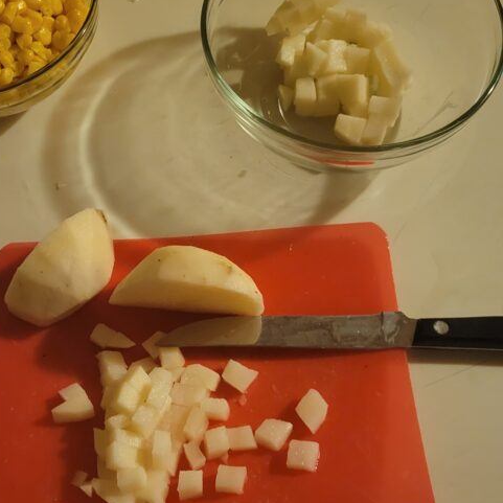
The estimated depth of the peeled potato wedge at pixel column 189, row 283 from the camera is 0.592 m.
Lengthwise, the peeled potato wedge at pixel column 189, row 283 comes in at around 0.081 m.
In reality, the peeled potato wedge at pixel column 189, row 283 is 0.038 m wide.
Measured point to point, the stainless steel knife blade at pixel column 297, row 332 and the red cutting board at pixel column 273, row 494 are 0.098 m apart.
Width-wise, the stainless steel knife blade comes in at 0.019 m.
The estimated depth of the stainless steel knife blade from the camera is 0.607 m.
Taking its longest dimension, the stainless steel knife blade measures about 0.154 m.
